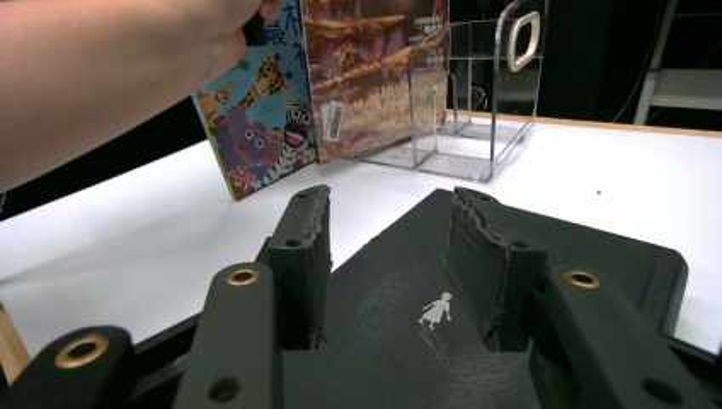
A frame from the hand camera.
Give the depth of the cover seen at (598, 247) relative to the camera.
19.9 centimeters
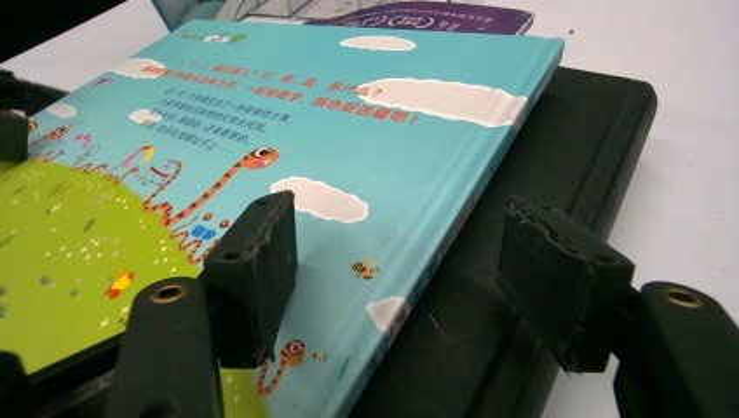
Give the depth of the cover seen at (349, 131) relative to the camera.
14.8 centimeters
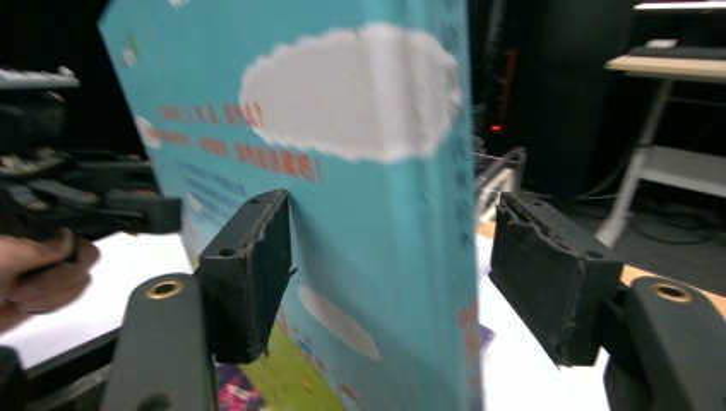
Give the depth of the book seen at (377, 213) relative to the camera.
9.0 centimeters
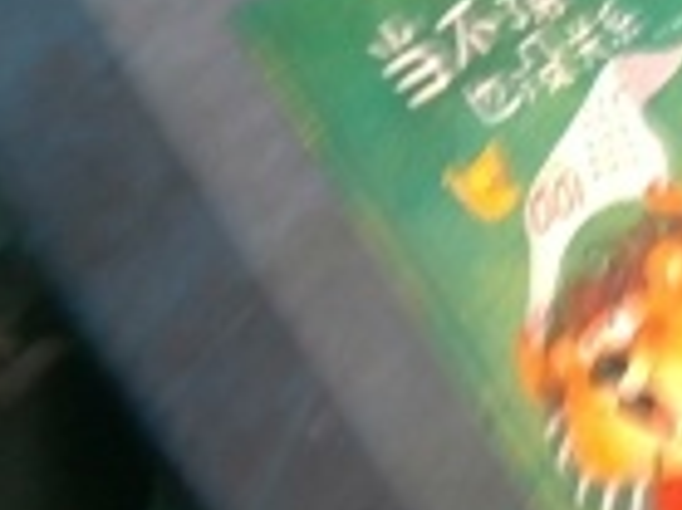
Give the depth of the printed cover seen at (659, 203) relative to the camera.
8.4 centimeters
